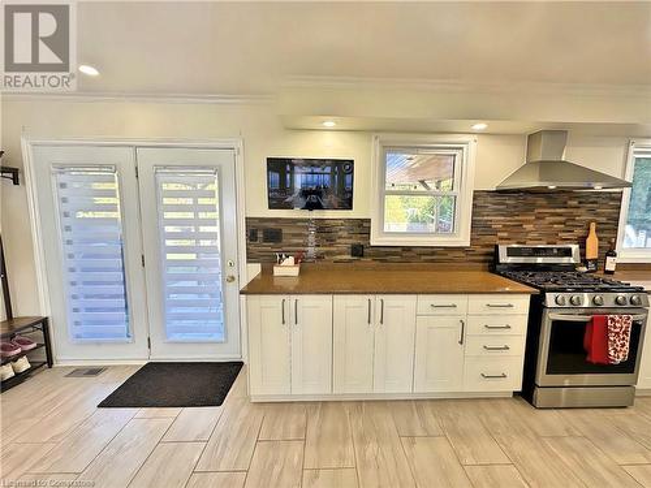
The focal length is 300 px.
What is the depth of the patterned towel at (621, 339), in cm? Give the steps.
Edge pixels: (619, 314), (618, 364)
Real size: about 36.6 cm
Apparent size = sqrt((619 - 618)^2 + (364 - 314)^2) = 50 px
Distance from the camera = focal length * real size / apparent size = 300 * 36.6 / 50 = 219.6 cm
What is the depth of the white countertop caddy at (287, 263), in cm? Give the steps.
Edge pixels: (273, 265), (300, 265)
Real size: about 24.0 cm
Apparent size = 300 - 273 = 27 px
Distance from the camera = focal length * real size / apparent size = 300 * 24.0 / 27 = 266.7 cm
